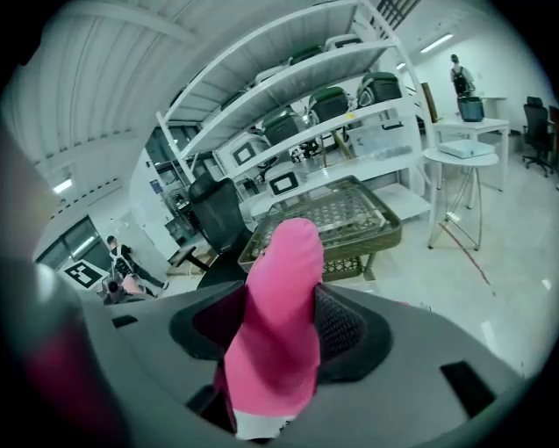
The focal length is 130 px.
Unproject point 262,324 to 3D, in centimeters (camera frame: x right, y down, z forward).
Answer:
(-1.1, 6.8, 7.7)

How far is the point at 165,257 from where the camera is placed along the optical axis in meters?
2.790

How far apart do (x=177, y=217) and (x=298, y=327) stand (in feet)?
15.501

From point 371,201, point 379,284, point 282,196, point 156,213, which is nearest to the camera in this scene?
point 371,201

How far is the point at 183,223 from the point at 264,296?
4764 millimetres

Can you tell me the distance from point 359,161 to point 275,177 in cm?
78.2

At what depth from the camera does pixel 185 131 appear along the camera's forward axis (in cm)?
474.0

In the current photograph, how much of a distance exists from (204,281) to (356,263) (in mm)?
1064

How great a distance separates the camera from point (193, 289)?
5.673 feet

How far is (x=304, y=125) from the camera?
0.848 m

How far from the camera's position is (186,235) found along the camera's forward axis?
3514 mm

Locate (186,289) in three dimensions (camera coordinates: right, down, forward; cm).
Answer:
(-153.3, 108.9, 181.2)

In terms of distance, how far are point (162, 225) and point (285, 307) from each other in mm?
4235

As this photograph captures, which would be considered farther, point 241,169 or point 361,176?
point 241,169

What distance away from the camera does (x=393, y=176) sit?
1.213 metres

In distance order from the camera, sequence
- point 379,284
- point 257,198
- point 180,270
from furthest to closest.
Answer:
point 180,270 → point 257,198 → point 379,284

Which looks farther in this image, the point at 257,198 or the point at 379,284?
the point at 257,198

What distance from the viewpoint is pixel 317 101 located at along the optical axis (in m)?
0.699

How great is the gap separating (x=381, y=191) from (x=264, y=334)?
1719 mm

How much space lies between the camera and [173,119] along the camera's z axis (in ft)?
2.916

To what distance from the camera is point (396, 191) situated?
3.720 feet

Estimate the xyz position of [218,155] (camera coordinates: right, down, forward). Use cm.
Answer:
(-77.4, -87.8, 149.4)

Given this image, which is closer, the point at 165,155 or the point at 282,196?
the point at 282,196
